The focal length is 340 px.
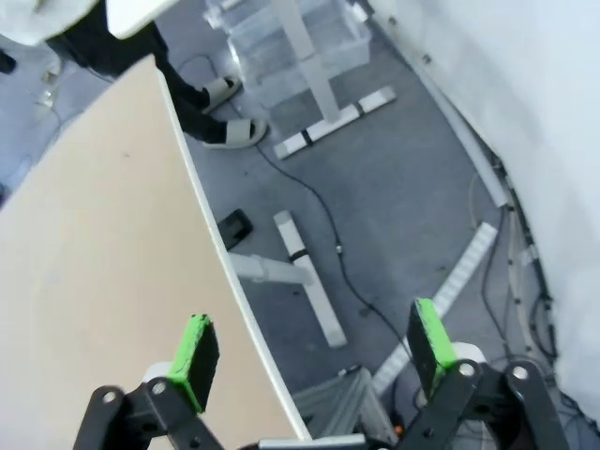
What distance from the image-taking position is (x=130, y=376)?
32.1 cm

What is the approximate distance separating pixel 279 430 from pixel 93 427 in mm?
239

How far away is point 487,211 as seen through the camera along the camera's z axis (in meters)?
1.159

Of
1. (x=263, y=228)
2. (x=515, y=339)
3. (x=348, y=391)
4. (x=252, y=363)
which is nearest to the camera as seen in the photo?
(x=252, y=363)

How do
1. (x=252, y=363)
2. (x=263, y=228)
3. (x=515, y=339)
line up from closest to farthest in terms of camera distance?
(x=252, y=363)
(x=515, y=339)
(x=263, y=228)

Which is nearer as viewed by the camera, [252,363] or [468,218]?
[252,363]

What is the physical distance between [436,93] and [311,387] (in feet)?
4.165

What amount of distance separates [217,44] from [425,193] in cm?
140.0

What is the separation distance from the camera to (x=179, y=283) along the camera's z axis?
1.068ft

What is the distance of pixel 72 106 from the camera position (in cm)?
192.4

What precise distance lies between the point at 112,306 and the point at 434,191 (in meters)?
1.169

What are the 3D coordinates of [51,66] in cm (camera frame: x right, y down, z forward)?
(-218.6, -145.0, 216.0)

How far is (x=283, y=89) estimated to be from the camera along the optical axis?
142.9 centimetres

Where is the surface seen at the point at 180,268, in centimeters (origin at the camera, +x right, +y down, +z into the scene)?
(-12.1, 3.7, 32.9)

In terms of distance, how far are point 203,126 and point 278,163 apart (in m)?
0.349

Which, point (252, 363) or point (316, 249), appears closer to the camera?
point (252, 363)

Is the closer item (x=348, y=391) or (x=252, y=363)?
(x=252, y=363)

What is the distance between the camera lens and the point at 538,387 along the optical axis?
73 mm

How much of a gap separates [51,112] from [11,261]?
2335 mm

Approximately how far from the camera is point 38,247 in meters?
0.404

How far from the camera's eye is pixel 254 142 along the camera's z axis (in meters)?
1.444

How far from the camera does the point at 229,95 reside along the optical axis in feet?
5.069

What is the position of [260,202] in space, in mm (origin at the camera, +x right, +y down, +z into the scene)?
(-166, -122, 1392)
